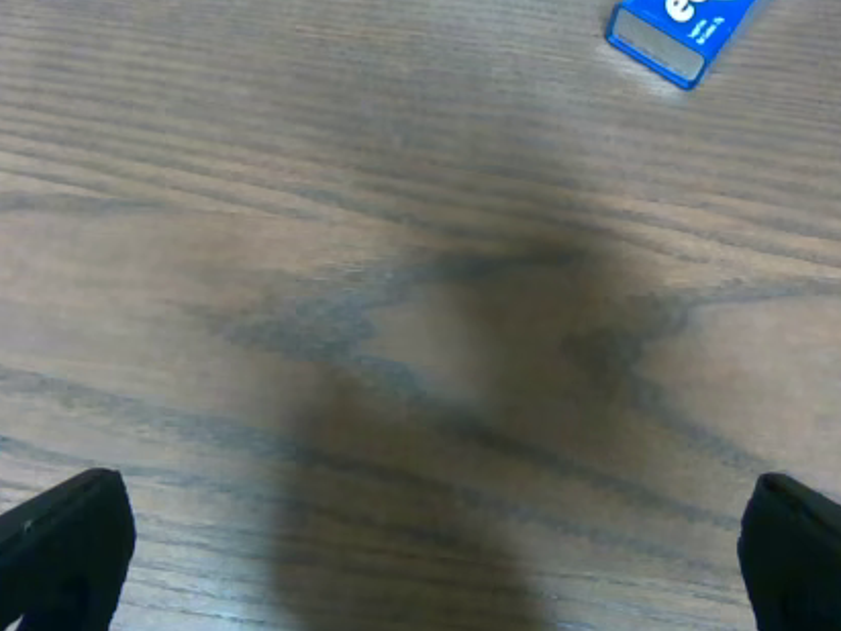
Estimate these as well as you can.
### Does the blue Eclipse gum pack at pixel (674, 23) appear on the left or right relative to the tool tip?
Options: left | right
right

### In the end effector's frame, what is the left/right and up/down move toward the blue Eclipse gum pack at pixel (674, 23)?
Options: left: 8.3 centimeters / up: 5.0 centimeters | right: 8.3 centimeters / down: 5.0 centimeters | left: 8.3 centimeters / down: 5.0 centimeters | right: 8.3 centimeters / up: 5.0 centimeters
right: 8.3 centimeters / up: 5.0 centimeters

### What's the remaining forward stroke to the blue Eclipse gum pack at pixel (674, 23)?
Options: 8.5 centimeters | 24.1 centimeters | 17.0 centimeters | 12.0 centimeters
17.0 centimeters

